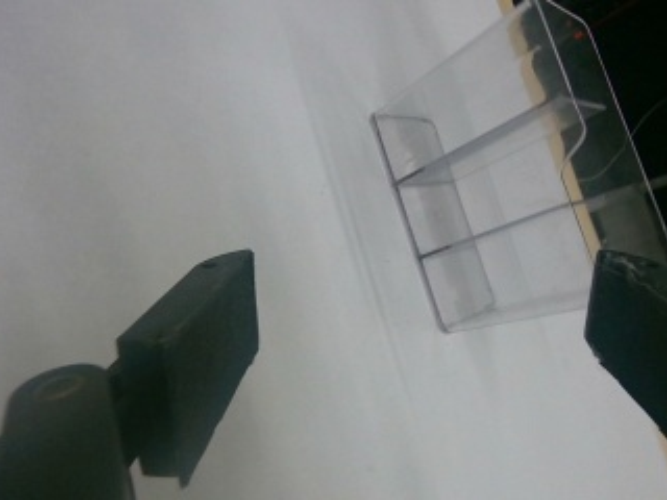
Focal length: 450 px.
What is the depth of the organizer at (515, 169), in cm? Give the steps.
True size ≈ 12.2 cm
Edges: (466, 47), (564, 308)
Size in the image = sqrt((564 - 466)^2 + (308 - 47)^2) = 279 px
Depth = focal length * true size / size in the image = 450 * 12.2 / 279 = 19.7 cm
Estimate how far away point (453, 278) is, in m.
0.23
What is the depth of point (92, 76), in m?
0.15
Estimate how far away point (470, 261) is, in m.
0.22
